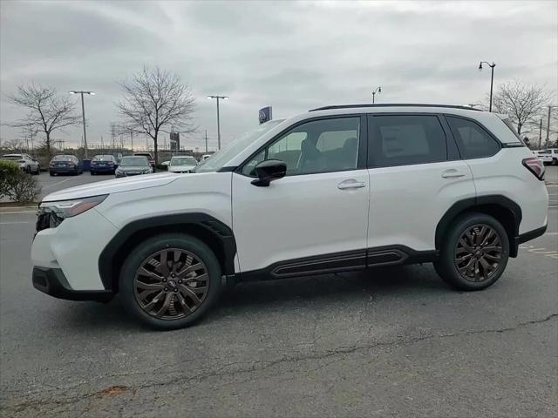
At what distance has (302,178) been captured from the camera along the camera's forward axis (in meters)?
3.84

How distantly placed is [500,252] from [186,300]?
10.6ft

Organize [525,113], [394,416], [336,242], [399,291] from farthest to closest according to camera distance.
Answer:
[525,113], [399,291], [336,242], [394,416]

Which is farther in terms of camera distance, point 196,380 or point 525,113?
point 525,113

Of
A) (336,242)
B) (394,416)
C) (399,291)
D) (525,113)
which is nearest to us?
(394,416)

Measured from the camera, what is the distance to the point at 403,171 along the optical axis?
4125 mm

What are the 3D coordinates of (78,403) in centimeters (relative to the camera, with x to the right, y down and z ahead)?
(-119, 116, 262)

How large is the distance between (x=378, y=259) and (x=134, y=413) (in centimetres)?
248

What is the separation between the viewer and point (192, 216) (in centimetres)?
354

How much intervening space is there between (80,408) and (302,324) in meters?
1.84

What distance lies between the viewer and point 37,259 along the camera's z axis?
3480mm

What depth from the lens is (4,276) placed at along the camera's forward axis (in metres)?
5.45

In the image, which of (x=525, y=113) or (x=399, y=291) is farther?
(x=525, y=113)

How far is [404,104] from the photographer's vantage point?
14.4 ft

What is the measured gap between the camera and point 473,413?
249cm

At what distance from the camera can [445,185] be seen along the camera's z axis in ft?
14.0

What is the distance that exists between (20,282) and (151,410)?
350 centimetres

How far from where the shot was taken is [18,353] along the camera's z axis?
3295 millimetres

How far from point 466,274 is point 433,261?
15.3 inches

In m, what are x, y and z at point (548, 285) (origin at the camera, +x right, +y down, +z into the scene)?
(2.97, 0.84, 4.83)

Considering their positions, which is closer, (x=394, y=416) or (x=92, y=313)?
(x=394, y=416)

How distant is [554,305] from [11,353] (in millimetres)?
4723

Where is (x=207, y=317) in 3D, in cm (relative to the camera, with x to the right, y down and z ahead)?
(-63, 97, 392)
